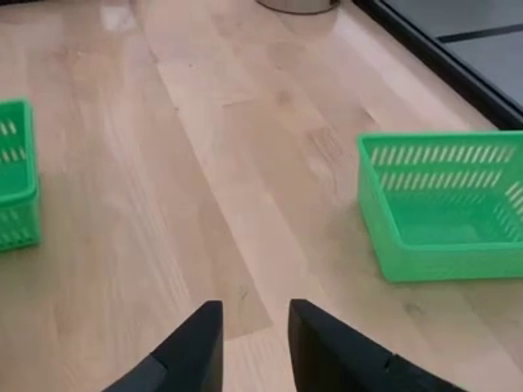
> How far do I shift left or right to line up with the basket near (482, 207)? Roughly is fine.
21 centimetres to the right or so.
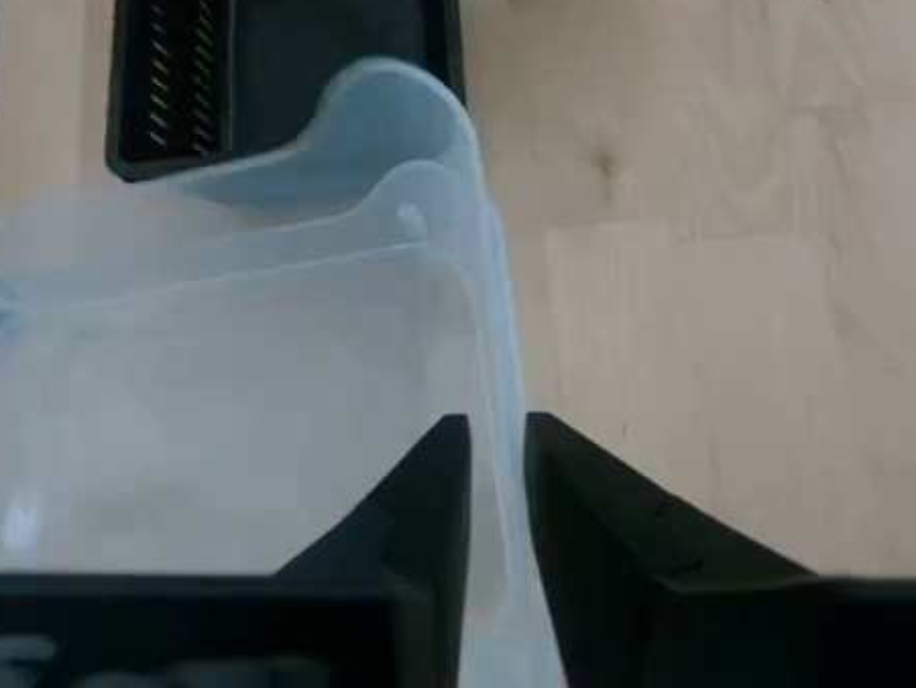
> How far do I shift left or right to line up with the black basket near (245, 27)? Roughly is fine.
9 centimetres to the left or so.
